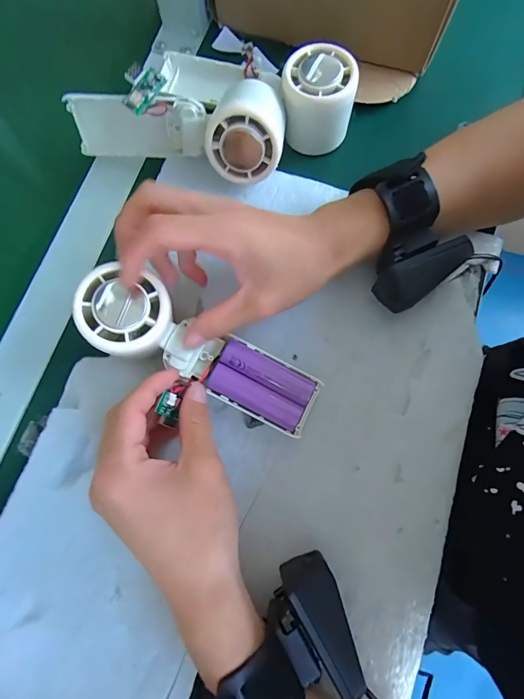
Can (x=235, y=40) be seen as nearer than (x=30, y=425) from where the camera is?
No

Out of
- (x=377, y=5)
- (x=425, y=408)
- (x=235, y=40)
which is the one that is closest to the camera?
(x=425, y=408)

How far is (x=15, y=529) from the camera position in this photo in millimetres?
244

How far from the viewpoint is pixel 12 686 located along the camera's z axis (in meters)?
0.222

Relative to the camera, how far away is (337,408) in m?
0.270

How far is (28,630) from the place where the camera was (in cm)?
23.0

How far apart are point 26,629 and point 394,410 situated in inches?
10.78

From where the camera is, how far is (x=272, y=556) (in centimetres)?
23.5

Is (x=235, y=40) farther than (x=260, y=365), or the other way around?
(x=235, y=40)

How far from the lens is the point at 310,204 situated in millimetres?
298

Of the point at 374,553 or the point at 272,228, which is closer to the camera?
the point at 272,228

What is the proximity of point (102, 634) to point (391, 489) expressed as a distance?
0.205 m

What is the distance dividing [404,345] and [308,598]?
175 millimetres

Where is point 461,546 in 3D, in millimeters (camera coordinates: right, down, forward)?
(174, 171, 325)

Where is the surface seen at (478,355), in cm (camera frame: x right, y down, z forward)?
(15.7, 0.4, 27.1)

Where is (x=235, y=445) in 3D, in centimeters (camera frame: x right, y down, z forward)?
(-1.8, 6.7, 26.0)

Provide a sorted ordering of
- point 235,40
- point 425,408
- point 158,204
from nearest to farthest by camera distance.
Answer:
point 158,204 → point 425,408 → point 235,40

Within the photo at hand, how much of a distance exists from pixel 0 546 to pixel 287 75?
38.0cm

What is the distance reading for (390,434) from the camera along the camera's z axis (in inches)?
10.33

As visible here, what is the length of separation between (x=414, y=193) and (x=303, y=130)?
0.382ft

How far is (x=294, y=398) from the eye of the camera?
251 millimetres

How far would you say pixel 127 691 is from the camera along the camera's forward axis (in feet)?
0.742

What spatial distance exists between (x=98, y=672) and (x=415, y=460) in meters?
0.240
